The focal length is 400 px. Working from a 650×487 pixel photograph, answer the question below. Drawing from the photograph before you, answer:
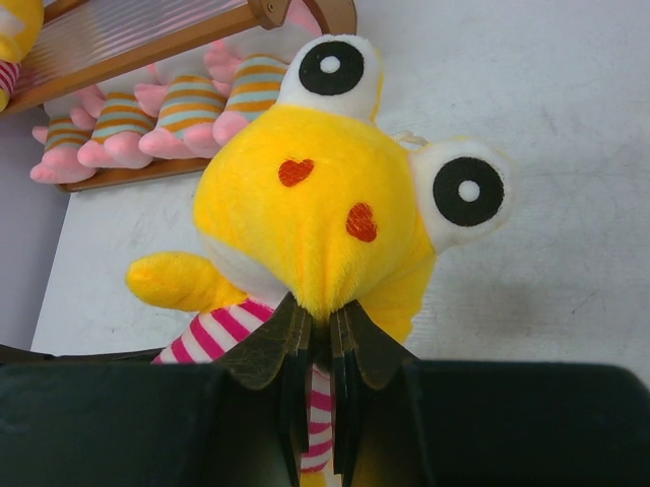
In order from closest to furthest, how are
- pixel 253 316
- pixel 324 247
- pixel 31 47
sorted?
pixel 324 247 → pixel 253 316 → pixel 31 47

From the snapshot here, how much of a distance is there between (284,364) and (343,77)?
0.341 ft

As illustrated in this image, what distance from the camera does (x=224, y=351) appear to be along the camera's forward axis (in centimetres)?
15.2

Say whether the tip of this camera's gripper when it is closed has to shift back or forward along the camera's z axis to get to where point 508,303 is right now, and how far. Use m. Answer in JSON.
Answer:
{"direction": "forward", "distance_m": 0.167}

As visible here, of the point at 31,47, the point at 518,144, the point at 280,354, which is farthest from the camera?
the point at 31,47

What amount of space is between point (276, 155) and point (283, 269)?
0.04 m

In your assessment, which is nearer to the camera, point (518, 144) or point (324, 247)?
point (324, 247)

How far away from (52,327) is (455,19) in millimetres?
674

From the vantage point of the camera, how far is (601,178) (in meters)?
0.31

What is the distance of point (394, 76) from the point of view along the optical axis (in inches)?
16.64

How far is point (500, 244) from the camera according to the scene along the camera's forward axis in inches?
13.01

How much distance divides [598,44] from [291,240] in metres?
0.37

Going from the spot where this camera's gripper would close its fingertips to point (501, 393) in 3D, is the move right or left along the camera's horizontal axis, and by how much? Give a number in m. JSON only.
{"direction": "right", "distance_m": 0.017}

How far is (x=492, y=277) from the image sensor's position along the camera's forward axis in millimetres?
327

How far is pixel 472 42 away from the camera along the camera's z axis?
390 mm

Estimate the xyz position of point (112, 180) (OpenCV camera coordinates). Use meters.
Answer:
(-0.305, -0.090, 0.576)

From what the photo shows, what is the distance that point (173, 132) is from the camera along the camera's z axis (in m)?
0.43

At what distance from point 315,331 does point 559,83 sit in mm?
347

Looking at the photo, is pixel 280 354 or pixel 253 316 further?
pixel 253 316

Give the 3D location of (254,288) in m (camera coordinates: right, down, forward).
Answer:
(-0.025, 0.017, 0.147)

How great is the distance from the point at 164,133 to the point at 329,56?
34.2 centimetres

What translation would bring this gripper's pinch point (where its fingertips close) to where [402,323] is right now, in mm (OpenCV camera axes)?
(35, 14, 11)

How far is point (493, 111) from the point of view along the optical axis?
362 mm

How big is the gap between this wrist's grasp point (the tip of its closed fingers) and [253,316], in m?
0.03

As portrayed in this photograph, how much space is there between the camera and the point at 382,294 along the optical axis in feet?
0.47

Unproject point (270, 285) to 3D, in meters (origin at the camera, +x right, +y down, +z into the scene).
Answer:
(-0.018, 0.015, 0.138)

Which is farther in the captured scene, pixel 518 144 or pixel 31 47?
pixel 31 47
